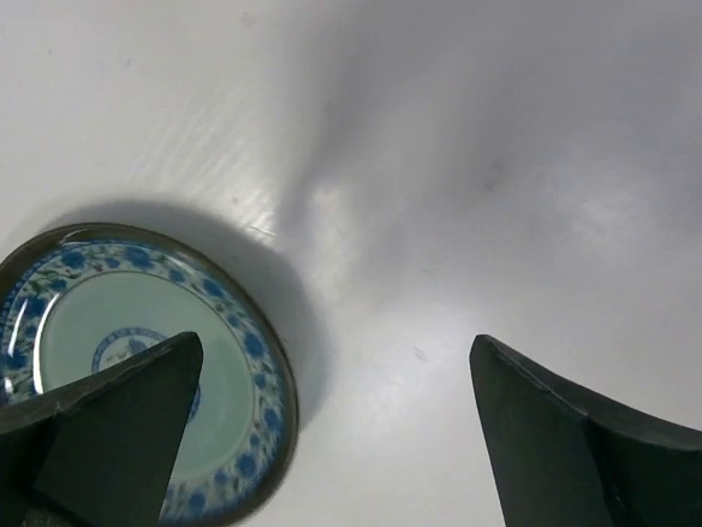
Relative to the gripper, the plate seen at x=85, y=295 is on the left.
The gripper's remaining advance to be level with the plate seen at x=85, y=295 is 45 millimeters.
